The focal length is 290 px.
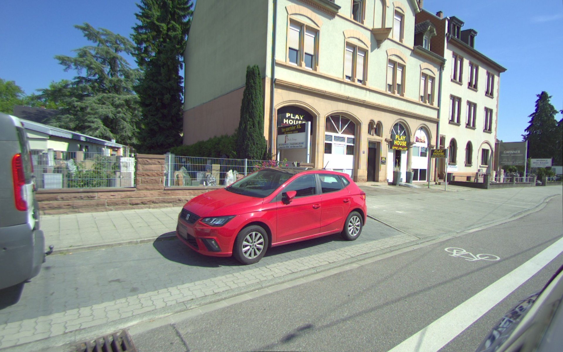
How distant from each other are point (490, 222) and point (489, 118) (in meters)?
25.0

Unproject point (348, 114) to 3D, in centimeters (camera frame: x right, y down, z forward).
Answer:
(401, -317, 1655)

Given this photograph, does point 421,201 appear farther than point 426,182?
No

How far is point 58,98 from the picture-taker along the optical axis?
46.3m

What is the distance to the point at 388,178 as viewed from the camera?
63.2 feet

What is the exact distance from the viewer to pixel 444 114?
74.9 feet

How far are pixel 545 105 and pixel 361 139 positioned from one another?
197ft

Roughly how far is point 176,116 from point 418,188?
18.0m

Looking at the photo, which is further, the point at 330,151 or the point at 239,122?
the point at 330,151

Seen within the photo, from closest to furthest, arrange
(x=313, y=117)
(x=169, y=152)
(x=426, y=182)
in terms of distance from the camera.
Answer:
1. (x=313, y=117)
2. (x=169, y=152)
3. (x=426, y=182)

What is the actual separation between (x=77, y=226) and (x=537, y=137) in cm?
7287

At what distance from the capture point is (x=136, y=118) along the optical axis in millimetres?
23227

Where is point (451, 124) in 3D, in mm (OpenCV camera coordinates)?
(14074, -3760, 23636)

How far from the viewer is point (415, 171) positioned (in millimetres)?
21162

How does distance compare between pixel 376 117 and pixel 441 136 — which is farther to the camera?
pixel 441 136

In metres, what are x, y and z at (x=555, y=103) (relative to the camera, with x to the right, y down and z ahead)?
(52.65, -12.67, 55.19)

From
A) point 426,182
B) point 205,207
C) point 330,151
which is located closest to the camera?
point 205,207

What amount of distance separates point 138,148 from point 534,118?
71508 mm

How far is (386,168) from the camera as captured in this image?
62.7ft

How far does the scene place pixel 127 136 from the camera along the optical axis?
866 inches

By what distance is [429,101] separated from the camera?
2227 centimetres

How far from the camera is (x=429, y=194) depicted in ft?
49.1

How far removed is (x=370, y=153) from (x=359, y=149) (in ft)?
4.64
